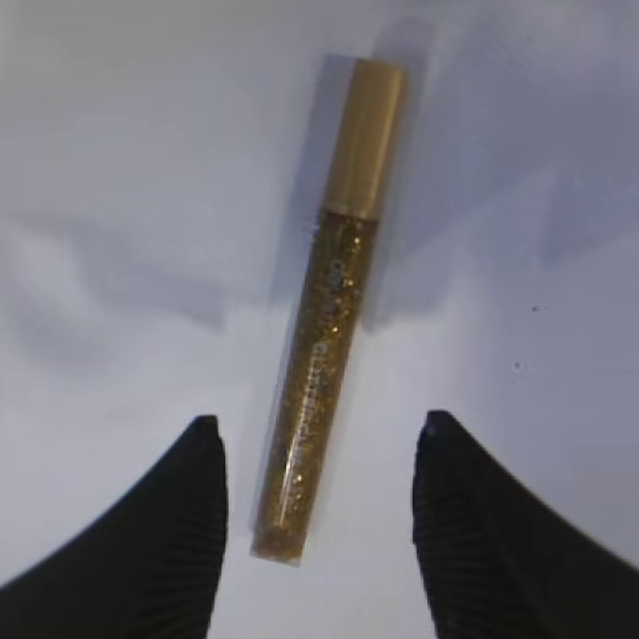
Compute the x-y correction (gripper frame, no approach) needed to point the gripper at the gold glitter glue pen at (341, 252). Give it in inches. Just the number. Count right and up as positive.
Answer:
0.3, 0.8
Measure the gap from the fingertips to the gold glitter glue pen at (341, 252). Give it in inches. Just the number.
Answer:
1.7
